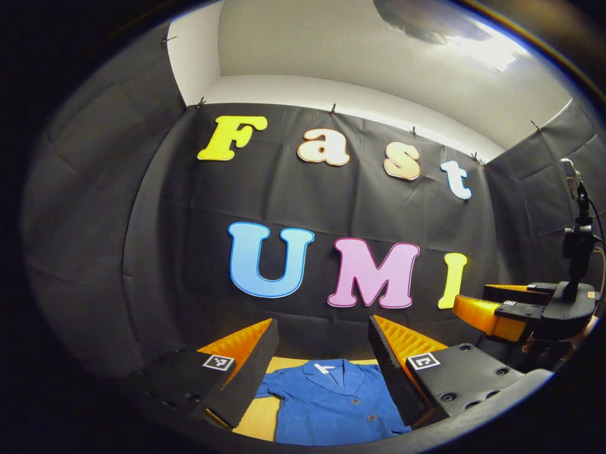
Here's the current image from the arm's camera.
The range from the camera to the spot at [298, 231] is 707 mm.
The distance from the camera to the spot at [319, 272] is 689 mm.
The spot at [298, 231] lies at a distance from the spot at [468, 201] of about 831 mm.
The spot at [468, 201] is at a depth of 734 mm.
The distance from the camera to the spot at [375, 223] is 718 mm.
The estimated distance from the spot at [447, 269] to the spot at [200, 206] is 1055 mm.
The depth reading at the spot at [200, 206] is 730 mm.
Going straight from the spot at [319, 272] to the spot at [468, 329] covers 801 mm.
